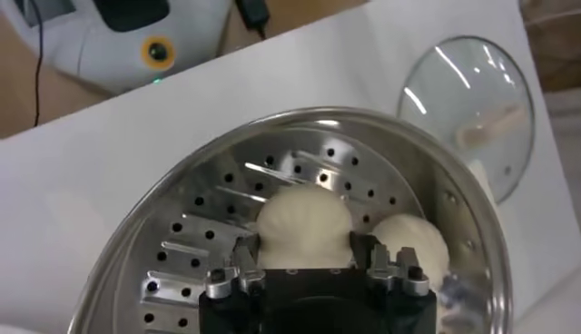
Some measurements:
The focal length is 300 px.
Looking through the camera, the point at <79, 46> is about 75.5 centimeters away.
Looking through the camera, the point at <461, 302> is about 26.2 centimeters away.
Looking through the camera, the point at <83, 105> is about 98.3 centimeters away.
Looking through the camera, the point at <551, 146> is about 55.4 centimeters away.
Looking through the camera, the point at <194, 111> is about 36.2 centimeters away.
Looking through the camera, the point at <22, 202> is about 31.2 centimeters away.
